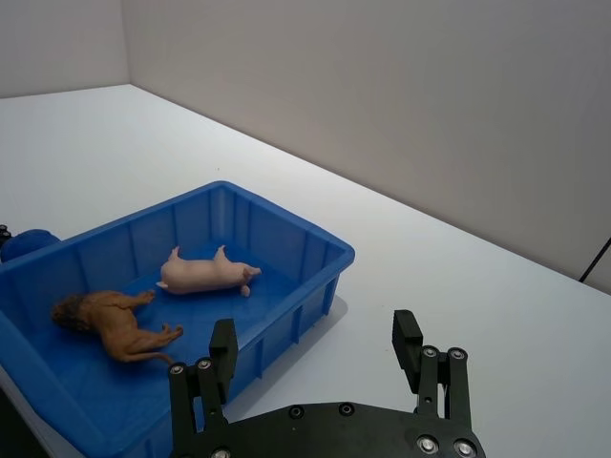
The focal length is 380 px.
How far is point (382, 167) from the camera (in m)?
0.592
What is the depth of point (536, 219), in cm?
49.1
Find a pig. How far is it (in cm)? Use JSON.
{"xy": [205, 273], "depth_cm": 35.6}
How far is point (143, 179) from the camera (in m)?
0.543
